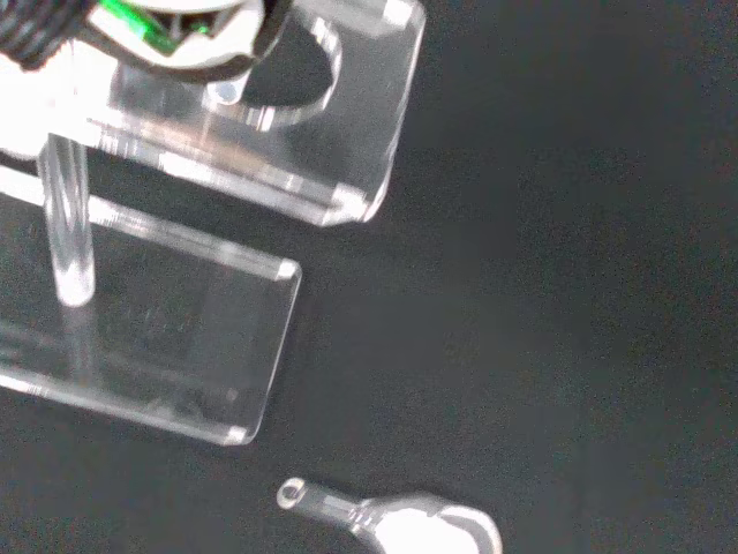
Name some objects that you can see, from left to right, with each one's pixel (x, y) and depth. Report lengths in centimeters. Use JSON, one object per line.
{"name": "clear acrylic stand", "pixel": [106, 307], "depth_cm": 33.8}
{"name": "clear glass flask", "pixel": [412, 523], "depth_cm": 33.2}

